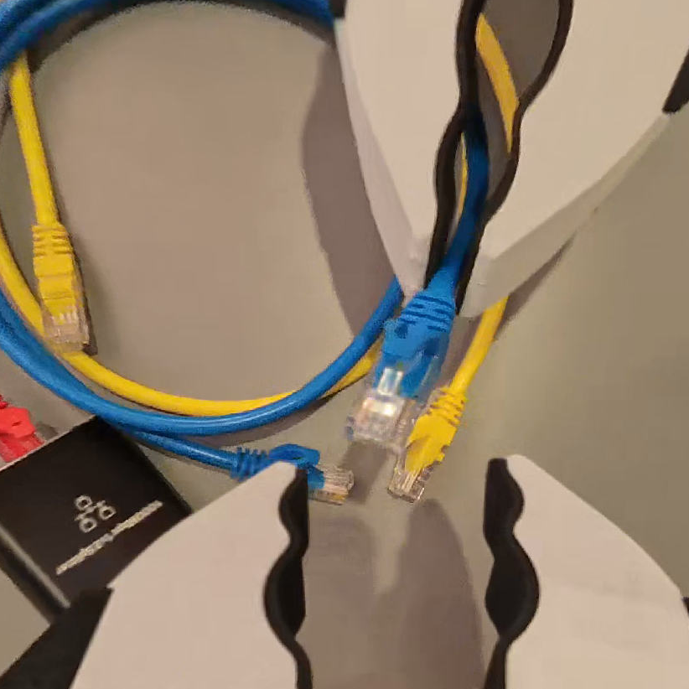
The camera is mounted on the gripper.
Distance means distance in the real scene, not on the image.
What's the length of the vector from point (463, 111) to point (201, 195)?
12.5 cm

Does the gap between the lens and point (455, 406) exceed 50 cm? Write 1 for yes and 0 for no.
0

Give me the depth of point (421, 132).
14.5 cm

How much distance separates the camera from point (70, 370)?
24.5 cm

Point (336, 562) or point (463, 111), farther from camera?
point (336, 562)

